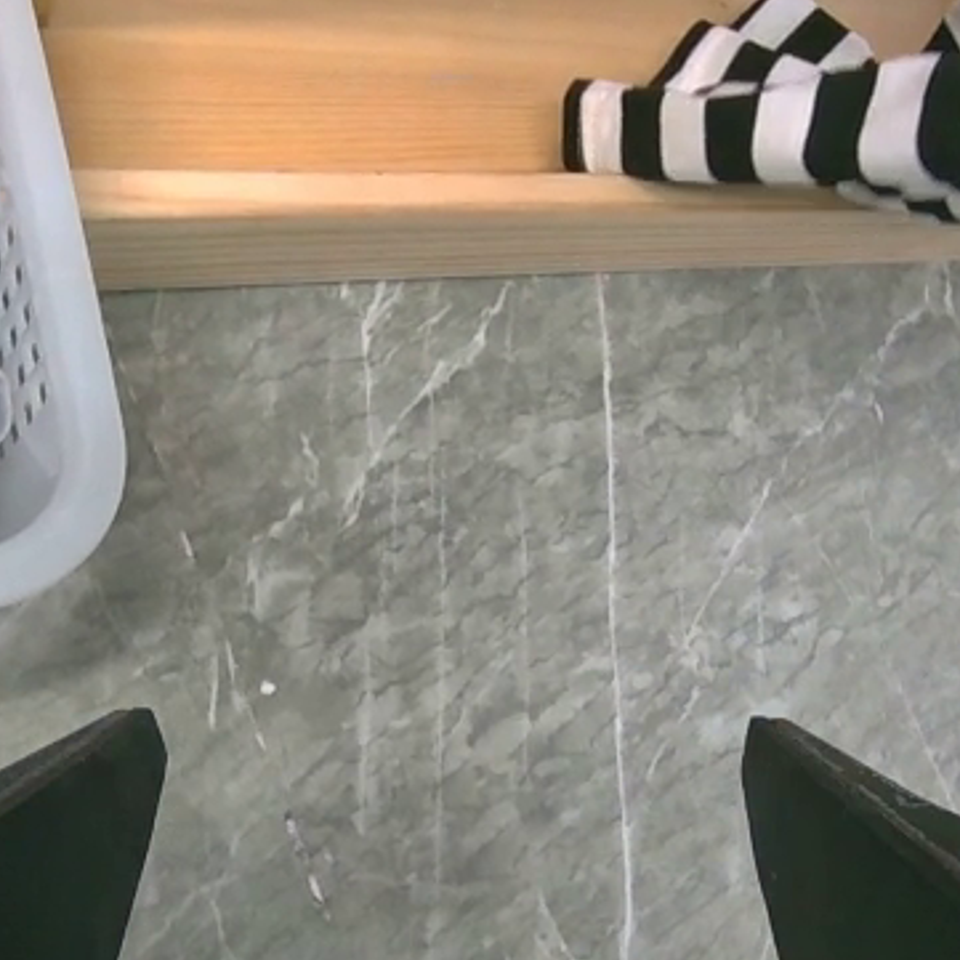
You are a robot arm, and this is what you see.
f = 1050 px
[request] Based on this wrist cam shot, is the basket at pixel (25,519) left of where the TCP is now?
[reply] Yes.
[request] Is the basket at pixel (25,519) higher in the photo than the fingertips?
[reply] Yes.
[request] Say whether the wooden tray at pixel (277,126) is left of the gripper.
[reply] Yes.
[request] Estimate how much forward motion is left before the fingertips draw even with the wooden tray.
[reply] ~310 millimetres.
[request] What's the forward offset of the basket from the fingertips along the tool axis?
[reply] ~92 millimetres.
